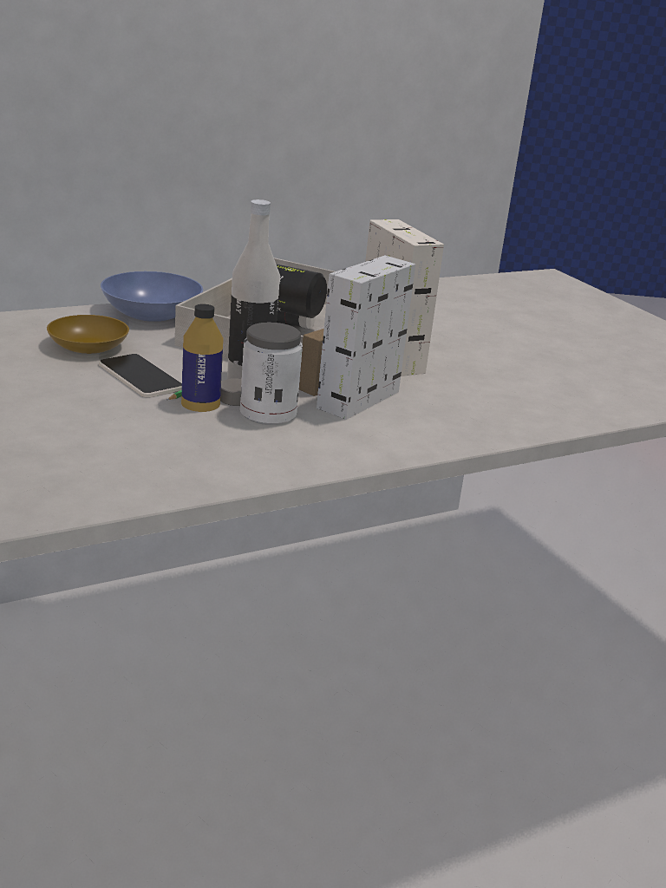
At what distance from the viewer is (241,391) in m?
1.59

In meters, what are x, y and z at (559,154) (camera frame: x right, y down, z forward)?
(1.076, -1.372, 4.901)

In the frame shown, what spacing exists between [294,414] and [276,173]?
2.962 feet

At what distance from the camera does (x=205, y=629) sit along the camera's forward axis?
243.3cm

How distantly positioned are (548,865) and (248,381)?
106.6 cm

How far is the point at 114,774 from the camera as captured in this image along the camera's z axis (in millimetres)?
1996

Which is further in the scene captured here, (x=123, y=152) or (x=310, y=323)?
(x=123, y=152)

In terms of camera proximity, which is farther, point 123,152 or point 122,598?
point 122,598

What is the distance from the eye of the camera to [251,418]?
1.58 meters

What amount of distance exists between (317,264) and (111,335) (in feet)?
2.50

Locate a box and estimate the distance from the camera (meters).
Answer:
[364,335], 1.590 meters

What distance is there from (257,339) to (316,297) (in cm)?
39.0

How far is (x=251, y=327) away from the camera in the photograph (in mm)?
1566

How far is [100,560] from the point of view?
8.299ft

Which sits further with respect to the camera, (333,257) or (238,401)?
(333,257)

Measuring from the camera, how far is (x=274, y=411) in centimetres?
157.1

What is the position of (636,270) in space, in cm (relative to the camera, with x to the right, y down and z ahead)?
(151.7, -86.4, 515.8)

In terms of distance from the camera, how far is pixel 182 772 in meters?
2.02
